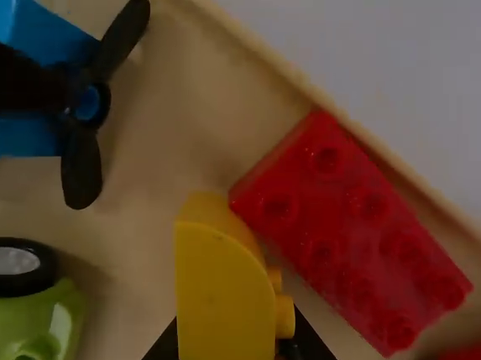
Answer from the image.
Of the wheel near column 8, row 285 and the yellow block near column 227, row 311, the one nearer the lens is the yellow block.
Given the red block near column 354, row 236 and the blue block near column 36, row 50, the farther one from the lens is the red block.
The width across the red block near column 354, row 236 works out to 1.4 inches.
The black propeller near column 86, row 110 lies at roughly 3.2 inches from the camera.
